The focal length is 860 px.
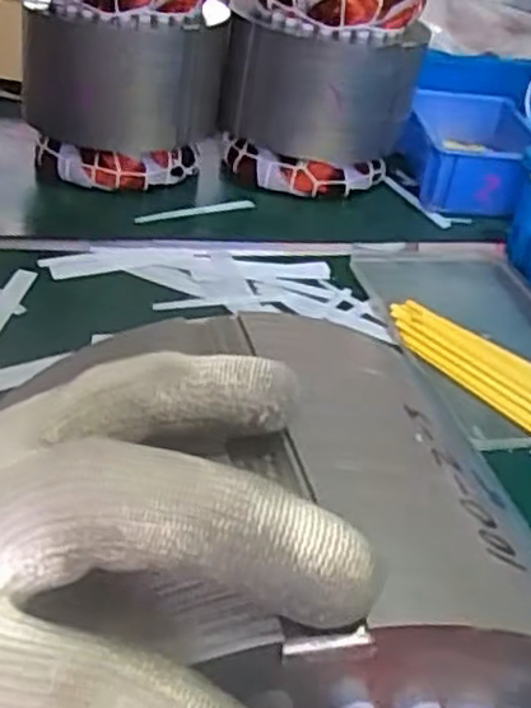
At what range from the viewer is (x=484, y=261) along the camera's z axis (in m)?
0.632

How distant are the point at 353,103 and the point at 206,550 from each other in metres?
0.559

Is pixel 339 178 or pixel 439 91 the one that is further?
pixel 439 91

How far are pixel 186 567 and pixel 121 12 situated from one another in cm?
51.5

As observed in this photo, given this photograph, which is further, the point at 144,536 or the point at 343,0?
the point at 343,0

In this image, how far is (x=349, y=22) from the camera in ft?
1.959

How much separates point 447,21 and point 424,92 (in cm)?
6.3

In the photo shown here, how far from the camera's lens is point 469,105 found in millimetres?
772

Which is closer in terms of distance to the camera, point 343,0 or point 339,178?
point 343,0

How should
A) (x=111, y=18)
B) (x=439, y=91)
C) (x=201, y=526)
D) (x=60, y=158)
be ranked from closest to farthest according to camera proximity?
1. (x=201, y=526)
2. (x=111, y=18)
3. (x=60, y=158)
4. (x=439, y=91)

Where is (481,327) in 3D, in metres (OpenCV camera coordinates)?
(0.140, -0.018, 0.581)

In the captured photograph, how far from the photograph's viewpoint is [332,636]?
13.9 cm

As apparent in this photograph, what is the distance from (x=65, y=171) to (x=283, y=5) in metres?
0.202

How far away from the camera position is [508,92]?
76.5 cm

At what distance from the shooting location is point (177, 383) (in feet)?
0.533

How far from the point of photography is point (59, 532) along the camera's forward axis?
135 millimetres

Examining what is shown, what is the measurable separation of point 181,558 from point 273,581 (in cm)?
1.4

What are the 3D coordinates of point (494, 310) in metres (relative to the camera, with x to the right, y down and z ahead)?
(0.152, -0.030, 0.594)

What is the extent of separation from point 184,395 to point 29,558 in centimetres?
4.2

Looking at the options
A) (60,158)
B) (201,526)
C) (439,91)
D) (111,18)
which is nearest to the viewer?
(201,526)

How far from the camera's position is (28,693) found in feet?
0.398

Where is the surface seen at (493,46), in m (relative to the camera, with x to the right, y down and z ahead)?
(0.194, -0.263, 0.738)

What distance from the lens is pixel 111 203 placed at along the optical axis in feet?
2.033
